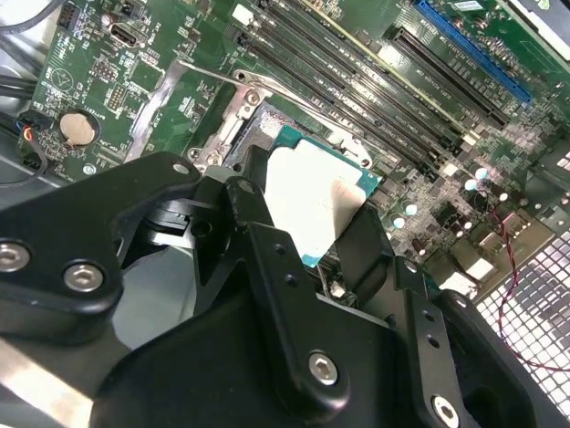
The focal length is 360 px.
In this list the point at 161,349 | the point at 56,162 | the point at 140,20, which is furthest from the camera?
the point at 56,162

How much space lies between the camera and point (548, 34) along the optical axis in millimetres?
138

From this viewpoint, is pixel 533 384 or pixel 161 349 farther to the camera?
pixel 533 384

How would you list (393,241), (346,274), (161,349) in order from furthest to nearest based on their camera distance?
1. (393,241)
2. (346,274)
3. (161,349)

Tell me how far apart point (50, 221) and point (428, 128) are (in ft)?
0.698

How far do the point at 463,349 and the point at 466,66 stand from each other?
175 mm

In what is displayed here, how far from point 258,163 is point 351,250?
0.050 metres

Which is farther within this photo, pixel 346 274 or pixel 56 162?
pixel 56 162

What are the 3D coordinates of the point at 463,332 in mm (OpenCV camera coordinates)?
(52, 34, 104)

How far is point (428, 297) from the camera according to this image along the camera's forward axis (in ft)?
0.383

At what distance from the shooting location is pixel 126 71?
0.680ft

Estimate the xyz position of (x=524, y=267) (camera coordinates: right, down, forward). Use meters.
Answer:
(0.156, 0.035, 0.233)

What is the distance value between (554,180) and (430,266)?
9.7 centimetres

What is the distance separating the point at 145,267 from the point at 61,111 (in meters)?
0.108

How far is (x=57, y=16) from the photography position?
0.670ft

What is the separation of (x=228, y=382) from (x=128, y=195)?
0.159 feet

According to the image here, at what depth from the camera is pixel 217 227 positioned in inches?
4.33

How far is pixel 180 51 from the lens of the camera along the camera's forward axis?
20.3 cm

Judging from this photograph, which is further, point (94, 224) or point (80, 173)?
point (80, 173)

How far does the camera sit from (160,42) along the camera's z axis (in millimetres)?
200

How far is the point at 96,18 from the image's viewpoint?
0.194 meters

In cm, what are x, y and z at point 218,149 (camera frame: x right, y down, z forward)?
(-4.1, -4.0, 22.4)

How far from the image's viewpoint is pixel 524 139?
232 mm
